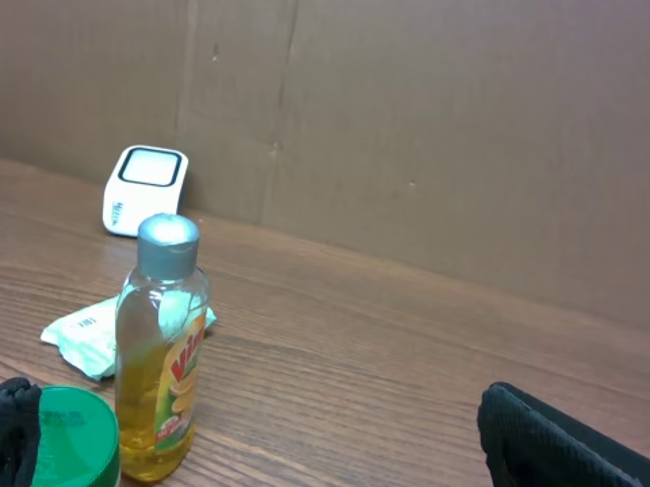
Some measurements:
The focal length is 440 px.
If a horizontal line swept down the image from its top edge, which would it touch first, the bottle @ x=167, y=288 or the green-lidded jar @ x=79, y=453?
the bottle
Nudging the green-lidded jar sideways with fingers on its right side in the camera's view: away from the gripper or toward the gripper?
away from the gripper
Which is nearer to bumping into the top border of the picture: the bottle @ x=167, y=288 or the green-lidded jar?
the bottle
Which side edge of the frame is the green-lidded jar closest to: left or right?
left
